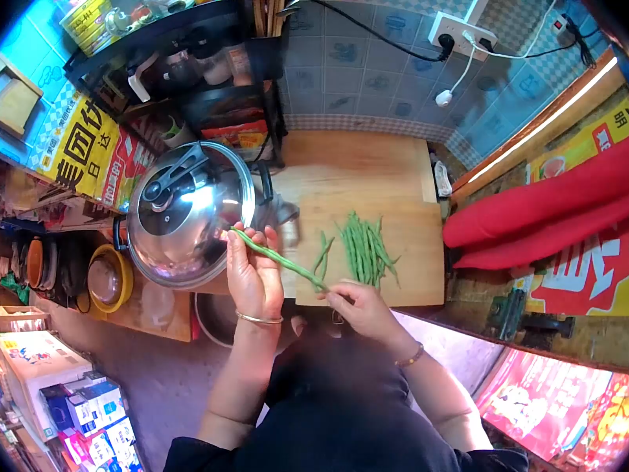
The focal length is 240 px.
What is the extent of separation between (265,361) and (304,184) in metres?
0.557

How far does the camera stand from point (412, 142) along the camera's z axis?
783mm

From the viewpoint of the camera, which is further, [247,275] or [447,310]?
[447,310]

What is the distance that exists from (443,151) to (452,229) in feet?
1.267

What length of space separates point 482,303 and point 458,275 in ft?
0.681

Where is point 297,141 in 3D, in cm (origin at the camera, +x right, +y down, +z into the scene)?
(-5.9, -31.9, 77.6)

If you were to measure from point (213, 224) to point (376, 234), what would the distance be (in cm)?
42.1

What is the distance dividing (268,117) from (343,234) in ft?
1.199

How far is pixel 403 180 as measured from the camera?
74.2 centimetres

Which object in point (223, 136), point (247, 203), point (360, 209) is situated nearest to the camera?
point (247, 203)

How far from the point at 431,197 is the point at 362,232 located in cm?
29.3

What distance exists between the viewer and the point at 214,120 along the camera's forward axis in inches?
20.60

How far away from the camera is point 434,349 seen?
1.294 metres

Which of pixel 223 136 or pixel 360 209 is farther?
pixel 360 209

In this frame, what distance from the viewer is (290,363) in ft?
1.444

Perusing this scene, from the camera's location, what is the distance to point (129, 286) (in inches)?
33.55

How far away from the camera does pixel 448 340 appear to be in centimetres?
126.2

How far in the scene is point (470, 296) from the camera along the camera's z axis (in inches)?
22.02

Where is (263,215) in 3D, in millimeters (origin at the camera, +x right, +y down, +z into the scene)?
(-144, -59, 681)

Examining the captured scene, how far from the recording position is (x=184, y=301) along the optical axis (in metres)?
0.861

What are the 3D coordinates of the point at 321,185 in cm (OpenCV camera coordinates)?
(2.1, -15.7, 73.8)

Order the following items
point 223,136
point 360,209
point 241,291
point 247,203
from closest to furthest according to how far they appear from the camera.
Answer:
point 241,291
point 247,203
point 223,136
point 360,209

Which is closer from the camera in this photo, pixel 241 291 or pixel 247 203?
pixel 241 291
